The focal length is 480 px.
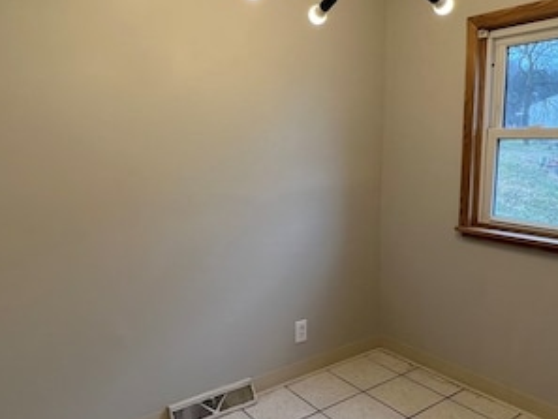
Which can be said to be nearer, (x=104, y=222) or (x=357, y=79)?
(x=104, y=222)

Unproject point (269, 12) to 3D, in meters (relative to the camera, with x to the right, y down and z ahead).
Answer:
(-0.05, -0.97, 2.39)

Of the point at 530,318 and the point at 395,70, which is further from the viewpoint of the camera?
the point at 395,70

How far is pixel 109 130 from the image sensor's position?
202cm

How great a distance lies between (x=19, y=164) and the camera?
1828mm

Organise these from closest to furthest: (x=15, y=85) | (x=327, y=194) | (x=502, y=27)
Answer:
(x=15, y=85) → (x=502, y=27) → (x=327, y=194)

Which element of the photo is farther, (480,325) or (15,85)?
(480,325)

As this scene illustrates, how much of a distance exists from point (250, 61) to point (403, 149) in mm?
1042

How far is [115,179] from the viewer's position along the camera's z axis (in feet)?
6.74

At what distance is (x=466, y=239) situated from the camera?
101 inches

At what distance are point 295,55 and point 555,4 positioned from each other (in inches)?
46.4

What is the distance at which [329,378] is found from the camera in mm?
2781

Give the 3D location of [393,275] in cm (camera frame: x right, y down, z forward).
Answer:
(72, 42, 298)

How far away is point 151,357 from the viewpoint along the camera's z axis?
2241 mm

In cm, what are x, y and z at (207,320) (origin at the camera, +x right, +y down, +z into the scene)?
(-36, 57, 240)

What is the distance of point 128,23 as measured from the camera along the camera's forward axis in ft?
6.60

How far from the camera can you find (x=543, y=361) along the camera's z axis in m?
2.29

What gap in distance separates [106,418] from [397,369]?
167 cm

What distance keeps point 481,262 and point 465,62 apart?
1.02 m

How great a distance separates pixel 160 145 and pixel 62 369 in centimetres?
105

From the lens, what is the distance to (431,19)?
8.43 feet

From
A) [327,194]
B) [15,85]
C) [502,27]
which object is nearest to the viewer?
[15,85]

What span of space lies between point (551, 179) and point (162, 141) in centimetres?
183
